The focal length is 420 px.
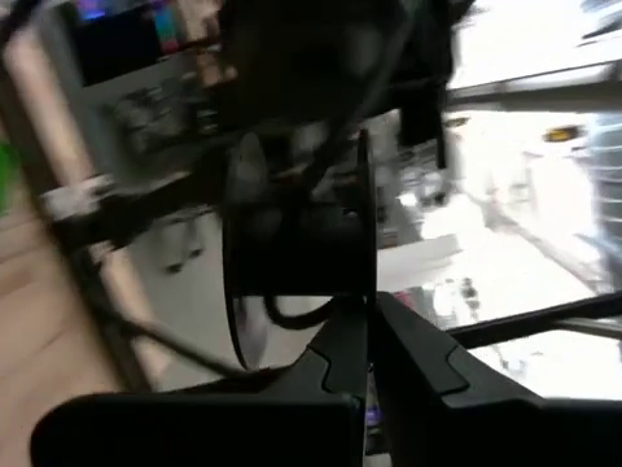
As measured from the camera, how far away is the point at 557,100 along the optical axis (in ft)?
7.469

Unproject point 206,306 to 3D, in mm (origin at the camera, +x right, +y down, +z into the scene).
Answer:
(-773, 546, 3141)

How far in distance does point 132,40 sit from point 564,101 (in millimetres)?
2439

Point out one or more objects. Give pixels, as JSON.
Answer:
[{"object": "reel", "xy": [294, 240]}]

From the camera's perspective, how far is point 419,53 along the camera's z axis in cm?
20.9

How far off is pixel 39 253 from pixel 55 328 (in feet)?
0.411

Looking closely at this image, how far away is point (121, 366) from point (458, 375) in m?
0.877

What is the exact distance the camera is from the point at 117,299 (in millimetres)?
835

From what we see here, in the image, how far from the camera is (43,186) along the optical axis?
74.3 centimetres

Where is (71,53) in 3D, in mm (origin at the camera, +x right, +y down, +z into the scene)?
(-1391, -1045, 2474)

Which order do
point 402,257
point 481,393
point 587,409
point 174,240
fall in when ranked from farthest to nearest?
point 402,257
point 174,240
point 481,393
point 587,409

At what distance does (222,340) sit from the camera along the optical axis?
10.587ft

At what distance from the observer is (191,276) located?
3.021 meters

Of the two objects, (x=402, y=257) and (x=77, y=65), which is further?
(x=402, y=257)

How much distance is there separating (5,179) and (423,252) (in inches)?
208.04

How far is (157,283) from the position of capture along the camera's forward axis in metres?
2.596

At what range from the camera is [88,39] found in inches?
96.98

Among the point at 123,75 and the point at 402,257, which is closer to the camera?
the point at 123,75
